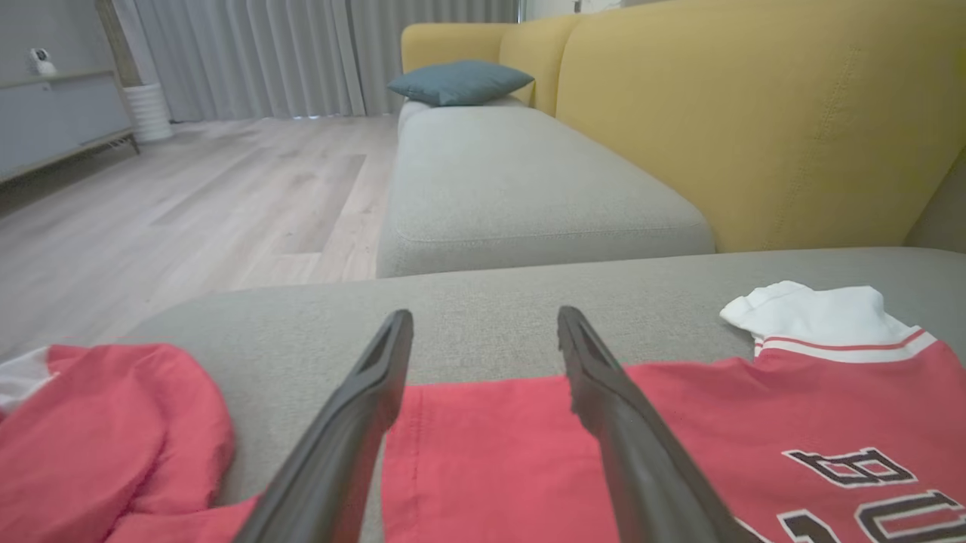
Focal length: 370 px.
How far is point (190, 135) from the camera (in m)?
2.698
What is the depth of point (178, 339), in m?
0.311
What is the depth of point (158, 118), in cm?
246.6
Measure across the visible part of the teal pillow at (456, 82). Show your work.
Real size ~ 61.5 cm
Opposite edges: (391, 82), (529, 82)
Size in pixels = 529 - 391 = 138 px
